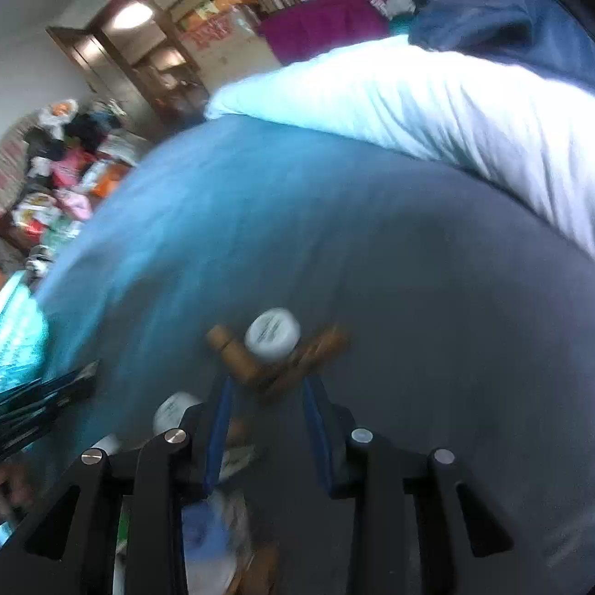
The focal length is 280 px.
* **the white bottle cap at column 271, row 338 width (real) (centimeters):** 3.4
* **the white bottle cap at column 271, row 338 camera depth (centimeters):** 17.3
